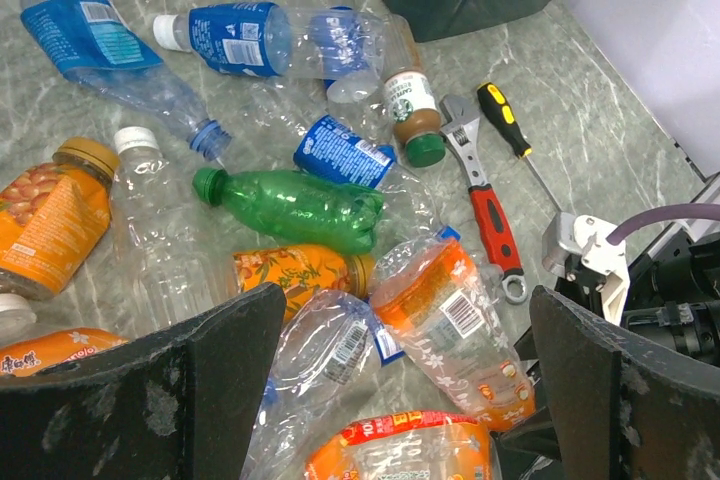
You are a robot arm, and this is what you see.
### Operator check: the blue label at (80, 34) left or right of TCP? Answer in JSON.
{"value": "left"}

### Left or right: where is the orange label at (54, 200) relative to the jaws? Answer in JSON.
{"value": "left"}

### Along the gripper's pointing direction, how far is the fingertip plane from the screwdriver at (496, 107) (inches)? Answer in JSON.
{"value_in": 14.7}

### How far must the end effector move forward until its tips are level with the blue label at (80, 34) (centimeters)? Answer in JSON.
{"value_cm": 27.0}

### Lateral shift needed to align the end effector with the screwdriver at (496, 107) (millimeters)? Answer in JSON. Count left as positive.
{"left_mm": -91}

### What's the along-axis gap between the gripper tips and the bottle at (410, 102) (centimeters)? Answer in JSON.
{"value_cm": 31.1}

